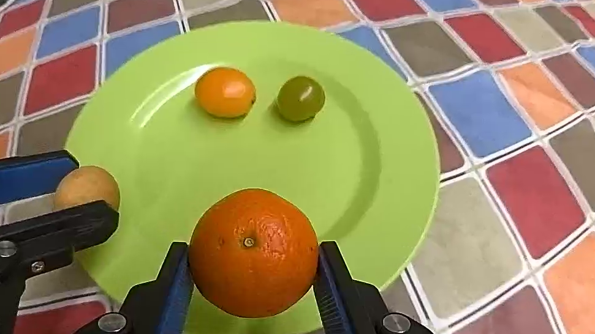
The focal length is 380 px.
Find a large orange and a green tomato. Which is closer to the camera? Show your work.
Large orange: at (252, 246), depth ≈ 10.2 cm
Green tomato: at (300, 102), depth ≈ 21.4 cm
Comparison: 10.2 < 21.4
Closer: large orange
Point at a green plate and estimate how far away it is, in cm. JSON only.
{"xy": [361, 168], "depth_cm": 20.5}
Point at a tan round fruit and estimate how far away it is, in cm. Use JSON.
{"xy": [86, 185], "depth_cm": 13.9}
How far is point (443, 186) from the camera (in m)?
0.201
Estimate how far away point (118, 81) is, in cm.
24.3
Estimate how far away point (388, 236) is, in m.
0.169
